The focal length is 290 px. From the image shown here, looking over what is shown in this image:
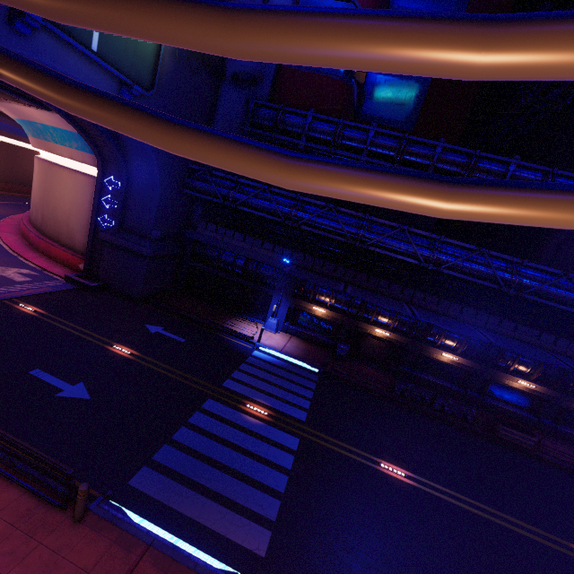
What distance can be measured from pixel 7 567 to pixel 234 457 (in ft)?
20.1

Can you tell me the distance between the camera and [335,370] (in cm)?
1966

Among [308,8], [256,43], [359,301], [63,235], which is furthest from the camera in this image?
[63,235]

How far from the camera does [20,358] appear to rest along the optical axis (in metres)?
12.4

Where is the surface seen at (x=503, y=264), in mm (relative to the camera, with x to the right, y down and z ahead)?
(14339, -1514, 19000)

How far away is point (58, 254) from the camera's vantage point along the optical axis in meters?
23.7

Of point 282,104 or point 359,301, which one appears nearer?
point 359,301

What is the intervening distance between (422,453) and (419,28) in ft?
57.3

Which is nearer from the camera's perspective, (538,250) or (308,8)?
(308,8)

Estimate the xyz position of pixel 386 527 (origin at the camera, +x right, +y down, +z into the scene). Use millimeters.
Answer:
(3399, 8260, 9844)

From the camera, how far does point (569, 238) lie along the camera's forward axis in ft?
84.3

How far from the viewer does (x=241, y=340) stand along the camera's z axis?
20438 millimetres

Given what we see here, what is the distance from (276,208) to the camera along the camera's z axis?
2078 cm

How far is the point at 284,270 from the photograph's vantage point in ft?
61.2

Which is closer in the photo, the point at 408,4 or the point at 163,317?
the point at 163,317

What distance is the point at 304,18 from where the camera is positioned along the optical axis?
2.53 feet

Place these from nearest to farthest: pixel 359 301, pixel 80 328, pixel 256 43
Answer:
pixel 256 43 → pixel 80 328 → pixel 359 301

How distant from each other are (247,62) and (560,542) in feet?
95.7

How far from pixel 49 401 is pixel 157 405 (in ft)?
12.3

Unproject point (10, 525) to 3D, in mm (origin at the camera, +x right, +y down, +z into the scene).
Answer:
(-6579, 5662, 6824)

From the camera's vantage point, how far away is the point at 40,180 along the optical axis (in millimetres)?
25969

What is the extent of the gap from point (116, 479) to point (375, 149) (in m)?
24.6

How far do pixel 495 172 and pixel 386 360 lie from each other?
620 inches
